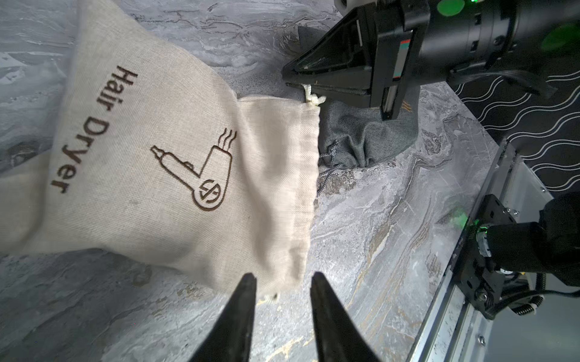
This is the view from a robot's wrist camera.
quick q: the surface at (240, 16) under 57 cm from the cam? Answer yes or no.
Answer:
Yes
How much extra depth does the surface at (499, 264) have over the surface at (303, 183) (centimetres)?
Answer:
It's 11.9 cm deeper.
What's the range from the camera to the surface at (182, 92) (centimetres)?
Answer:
That's 16.2 cm.
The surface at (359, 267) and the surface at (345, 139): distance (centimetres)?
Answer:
14.7 cm or so.
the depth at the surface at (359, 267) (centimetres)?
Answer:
Maybe 24.7 cm.
